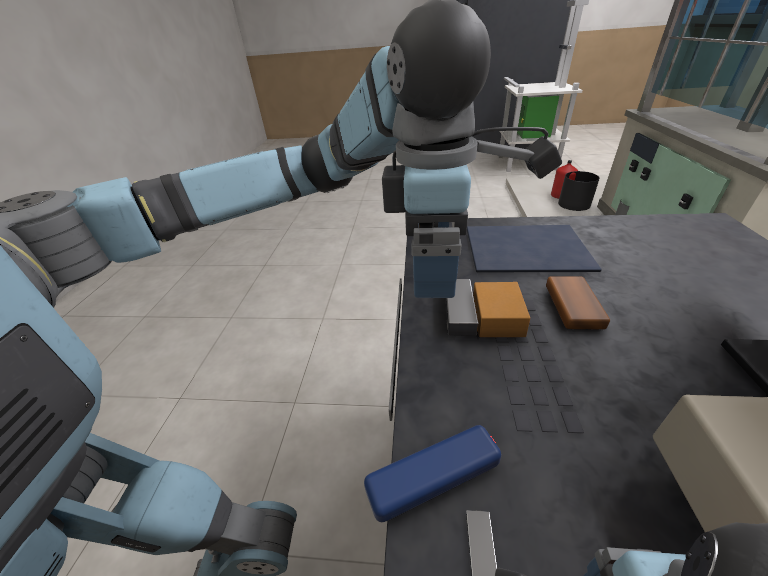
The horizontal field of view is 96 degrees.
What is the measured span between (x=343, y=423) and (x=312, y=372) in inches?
14.04

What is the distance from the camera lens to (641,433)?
48.9 cm

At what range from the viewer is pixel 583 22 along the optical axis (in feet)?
15.14

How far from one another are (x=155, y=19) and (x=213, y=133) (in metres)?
1.19

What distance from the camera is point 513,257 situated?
33.31 inches

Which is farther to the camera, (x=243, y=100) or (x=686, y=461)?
(x=243, y=100)

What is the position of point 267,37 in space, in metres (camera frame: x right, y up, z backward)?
(-1.691, 3.636, -5.020)

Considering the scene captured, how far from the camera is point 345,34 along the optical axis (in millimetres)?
4919

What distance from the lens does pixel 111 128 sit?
2.93 metres

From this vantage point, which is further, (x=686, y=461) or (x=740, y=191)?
(x=740, y=191)

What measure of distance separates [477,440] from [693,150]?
7.813ft

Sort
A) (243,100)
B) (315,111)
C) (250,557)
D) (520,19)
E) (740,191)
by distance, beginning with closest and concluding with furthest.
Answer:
(250,557)
(740,191)
(520,19)
(243,100)
(315,111)

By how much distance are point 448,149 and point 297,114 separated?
6.14m

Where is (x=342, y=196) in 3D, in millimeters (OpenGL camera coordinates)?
(-443, 976, -3689)

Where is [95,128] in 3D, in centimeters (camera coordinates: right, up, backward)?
(-232.4, 128.5, -278.6)

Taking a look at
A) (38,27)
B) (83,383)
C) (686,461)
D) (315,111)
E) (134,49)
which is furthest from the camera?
(315,111)

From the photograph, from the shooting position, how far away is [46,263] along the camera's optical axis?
44.5 centimetres

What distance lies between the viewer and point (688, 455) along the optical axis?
14.79 inches

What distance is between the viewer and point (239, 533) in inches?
30.01

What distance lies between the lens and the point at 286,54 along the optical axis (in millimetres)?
5111

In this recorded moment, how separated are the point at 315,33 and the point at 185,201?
18.667 feet

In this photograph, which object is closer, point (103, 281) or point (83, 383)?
point (83, 383)

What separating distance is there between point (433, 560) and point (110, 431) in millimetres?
1855
